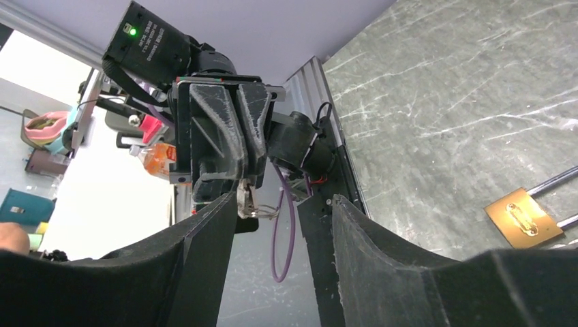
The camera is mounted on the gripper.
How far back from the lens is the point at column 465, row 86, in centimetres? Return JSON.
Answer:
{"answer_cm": 42.2}
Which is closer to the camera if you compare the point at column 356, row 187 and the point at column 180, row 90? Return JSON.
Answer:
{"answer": "point at column 180, row 90"}
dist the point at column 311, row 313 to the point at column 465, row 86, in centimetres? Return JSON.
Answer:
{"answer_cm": 41.0}
